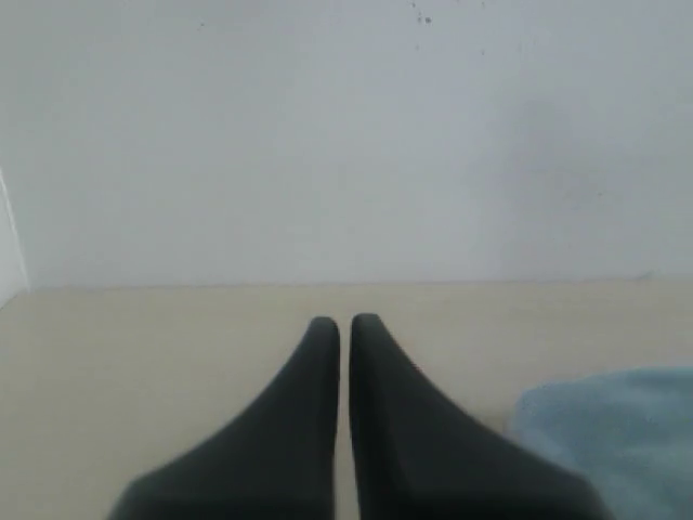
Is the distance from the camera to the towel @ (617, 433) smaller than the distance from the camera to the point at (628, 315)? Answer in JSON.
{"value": true}
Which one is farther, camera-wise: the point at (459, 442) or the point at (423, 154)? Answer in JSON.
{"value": "point at (423, 154)"}
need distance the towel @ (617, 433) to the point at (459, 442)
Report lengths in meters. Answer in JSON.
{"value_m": 0.398}
